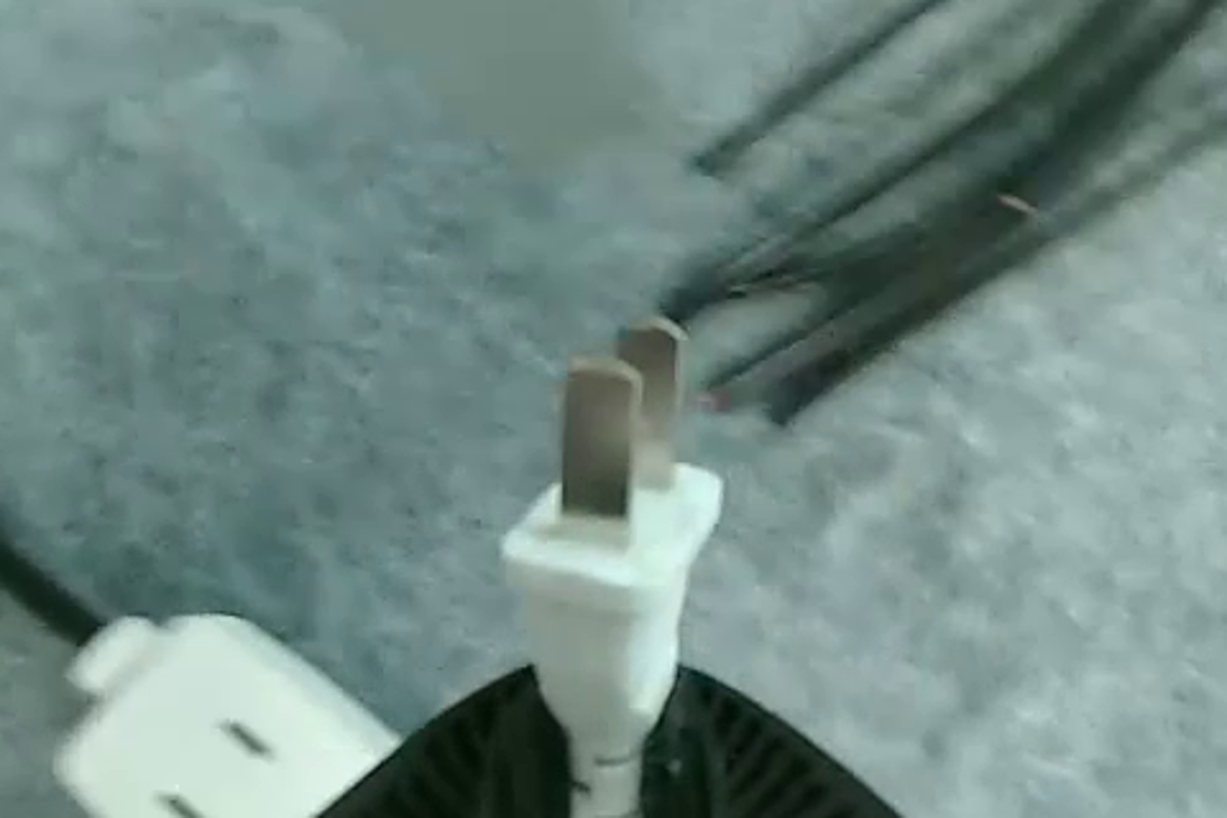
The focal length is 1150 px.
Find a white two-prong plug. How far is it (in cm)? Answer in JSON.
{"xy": [612, 553], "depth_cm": 8.9}
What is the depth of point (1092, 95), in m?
0.200
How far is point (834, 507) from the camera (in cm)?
18.4
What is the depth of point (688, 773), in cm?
10.9
